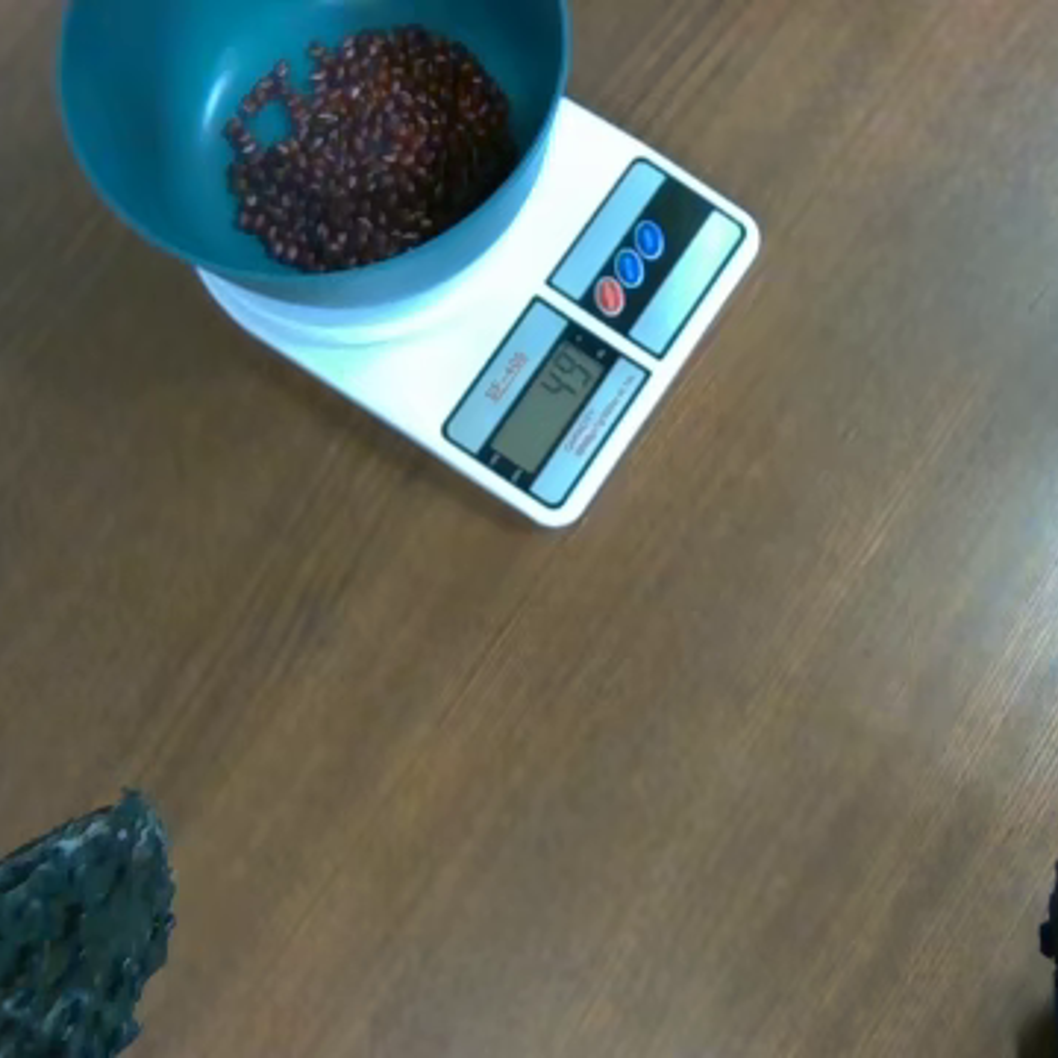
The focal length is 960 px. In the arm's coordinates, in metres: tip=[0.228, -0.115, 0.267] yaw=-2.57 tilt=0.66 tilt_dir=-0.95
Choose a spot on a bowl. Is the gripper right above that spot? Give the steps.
Bowl: at (127, 183)
Where the gripper would land: (649, 762)
Offset right in the picture ≈ -0.176 m
Offset up in the picture ≈ 0.190 m
Picture right, in the arm's axes = (cos(yaw), sin(yaw)) = (cos(-2.57), sin(-2.57)) = (-0.841, -0.541)
Picture up, in the arm's axes = (-sin(yaw), cos(yaw)) = (0.541, -0.841)
Move = offset right × picture right + offset up × picture up = -0.176 × (-0.841, -0.541) + 0.190 × (0.541, -0.841) = (0.251, -0.065) m
Goal = tip + move = (0.228, -0.115) + (0.251, -0.065) = (0.479, -0.180) m
Distance to move = √(0.251² + (-0.065)²) = 0.259 m
Lined up (within 0.02 m)? 0.259 ≥ 0.02, so no
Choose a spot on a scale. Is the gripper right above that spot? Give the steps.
Scale: at (565, 383)
Where the gripper would land: (649, 762)
Offset right in the picture ≈ -0.035 m
Offset up in the picture ≈ 0.146 m
Picture right, in the arm's axes = (cos(yaw), sin(yaw)) = (cos(-2.57), sin(-2.57)) = (-0.841, -0.541)
Picture up, in the arm's axes = (-sin(yaw), cos(yaw)) = (0.541, -0.841)
Move = offset right × picture right + offset up × picture up = -0.035 × (-0.841, -0.541) + 0.146 × (0.541, -0.841) = (0.108, -0.104) m
Goal = tip + move = (0.228, -0.115) + (0.108, -0.104) = (0.336, -0.219) m
Distance to move = √(0.108² + (-0.104)²) = 0.150 m
Lined up (within 0.02 m)? 0.150 ≥ 0.02, so no
